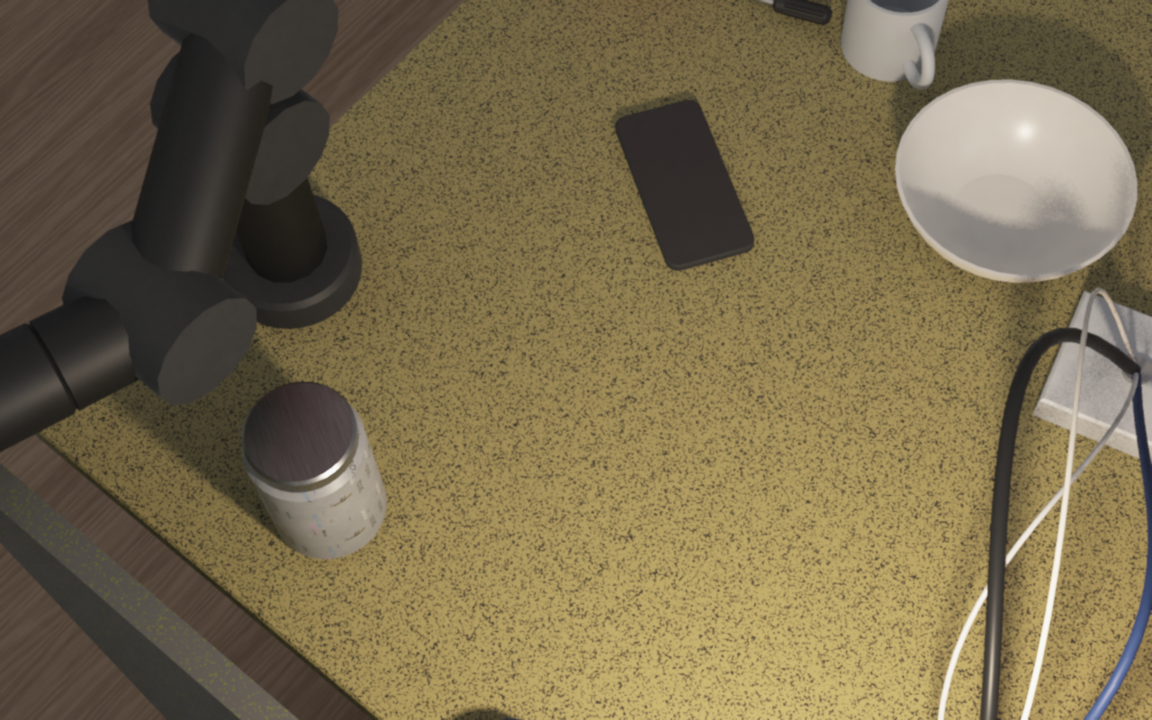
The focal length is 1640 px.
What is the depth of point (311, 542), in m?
1.101
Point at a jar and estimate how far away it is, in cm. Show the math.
Position in the image: (314, 469)
Opposite edges: (260, 497), (368, 442)
Span in pixels = √((368 − 260)² + (497 − 442)²) = 121 px
Physical span ≈ 7.7 cm
Depth = focal length × physical span / span in pixels = 1640 × 7.7 / 121 = 104.4 cm
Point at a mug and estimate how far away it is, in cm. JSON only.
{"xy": [894, 39], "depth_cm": 126.2}
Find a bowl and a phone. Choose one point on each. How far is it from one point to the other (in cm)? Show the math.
Bowl: at (1015, 180), depth ≈ 125.7 cm
Phone: at (684, 185), depth ≈ 125.9 cm
Offset across the image ≈ 25.4 cm
Depth offset = 125.9 − 125.7 = 0.2 cm
Distance = √(offset across the image² + depth offset²) = √(25.4² + 0.2²) = 25.4 cm
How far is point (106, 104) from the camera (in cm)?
239.0
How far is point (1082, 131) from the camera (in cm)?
123.3
